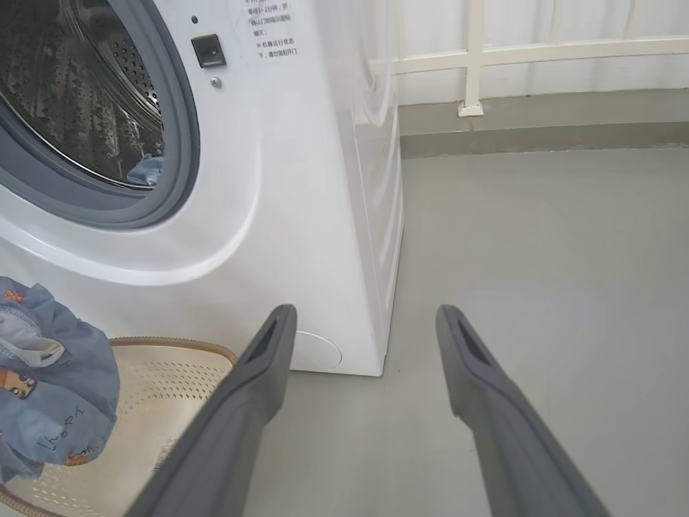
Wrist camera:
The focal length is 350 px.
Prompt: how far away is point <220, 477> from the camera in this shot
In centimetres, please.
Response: 5.5 centimetres.

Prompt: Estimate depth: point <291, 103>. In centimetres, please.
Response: 25.1 centimetres.

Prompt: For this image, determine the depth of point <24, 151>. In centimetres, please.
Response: 40.1 centimetres.

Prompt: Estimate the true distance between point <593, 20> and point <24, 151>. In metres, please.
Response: 1.163 metres.

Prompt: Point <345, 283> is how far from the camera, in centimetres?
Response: 36.8 centimetres.

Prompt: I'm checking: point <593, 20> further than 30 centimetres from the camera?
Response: Yes.

